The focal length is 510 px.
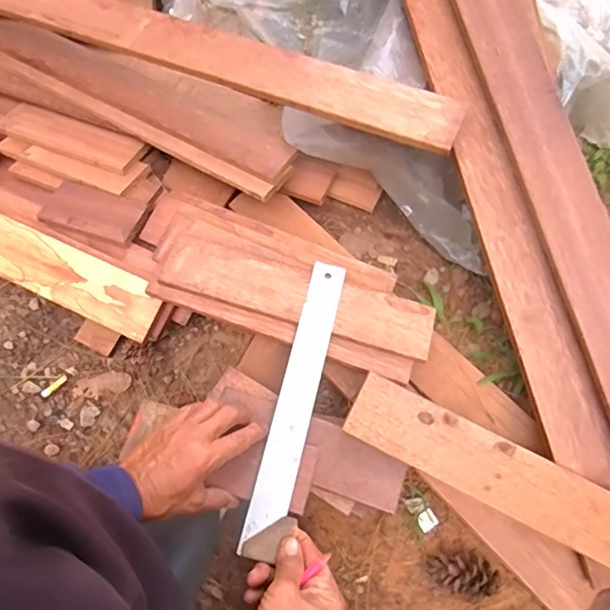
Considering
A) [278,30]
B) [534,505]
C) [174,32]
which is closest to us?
[534,505]

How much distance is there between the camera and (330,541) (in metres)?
0.532

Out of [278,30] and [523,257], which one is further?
[278,30]

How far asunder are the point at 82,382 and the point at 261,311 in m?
0.238

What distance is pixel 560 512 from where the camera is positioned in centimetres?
48.0

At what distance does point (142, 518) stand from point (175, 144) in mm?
438

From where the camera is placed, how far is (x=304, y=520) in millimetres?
537

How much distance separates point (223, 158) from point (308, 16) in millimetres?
318

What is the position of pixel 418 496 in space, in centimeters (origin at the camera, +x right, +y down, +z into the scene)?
(12.3, 20.7, 54.8)

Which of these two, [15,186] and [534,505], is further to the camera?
[15,186]

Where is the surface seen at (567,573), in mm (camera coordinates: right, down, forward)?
(266, 271, 513)

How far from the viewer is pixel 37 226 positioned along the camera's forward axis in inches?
24.04

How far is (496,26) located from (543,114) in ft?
0.346

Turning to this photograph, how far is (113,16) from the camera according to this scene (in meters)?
0.595

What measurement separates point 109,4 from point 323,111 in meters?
0.307

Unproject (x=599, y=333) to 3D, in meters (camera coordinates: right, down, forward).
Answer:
(0.281, 0.027, 0.483)

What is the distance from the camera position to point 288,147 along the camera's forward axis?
0.629 meters

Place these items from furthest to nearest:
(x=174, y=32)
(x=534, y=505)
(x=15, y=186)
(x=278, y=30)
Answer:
1. (x=278, y=30)
2. (x=15, y=186)
3. (x=174, y=32)
4. (x=534, y=505)

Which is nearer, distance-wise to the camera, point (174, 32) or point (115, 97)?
point (174, 32)

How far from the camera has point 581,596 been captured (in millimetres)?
505

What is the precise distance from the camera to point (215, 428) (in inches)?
18.34

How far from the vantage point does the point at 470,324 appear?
24.38 inches

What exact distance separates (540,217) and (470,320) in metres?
0.153
